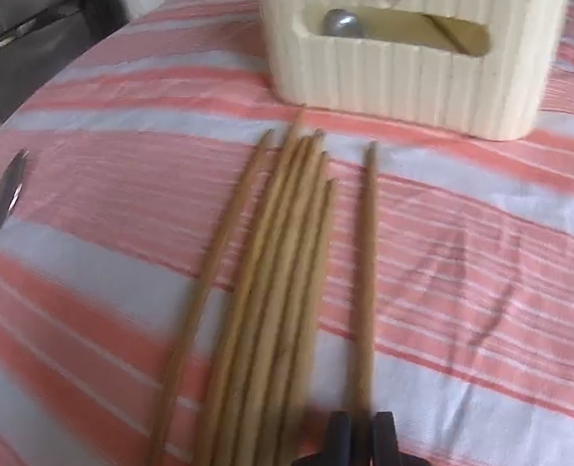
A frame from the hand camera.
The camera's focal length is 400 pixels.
Operator: Depth comparison between the single wooden chopstick at 368,258 and the spot at 490,465: which is farther?
Robot: The single wooden chopstick at 368,258, by depth.
Operator: Depth estimate for the spot at 521,286, please. [cm]
Robot: Estimated at 13.4cm.
Operator: What's the camera depth reading for the cream utensil holder at 414,24? [cm]
Robot: The camera is 16.7cm from the cream utensil holder at 414,24.
Operator: Let me check the distance from the spot at 505,56 to the single wooden chopstick at 368,258. [cm]
Robot: Around 11.7cm.
Operator: Checking: how far is the spot at 505,56 from my camera right now? [cm]
Robot: Its depth is about 15.5cm.
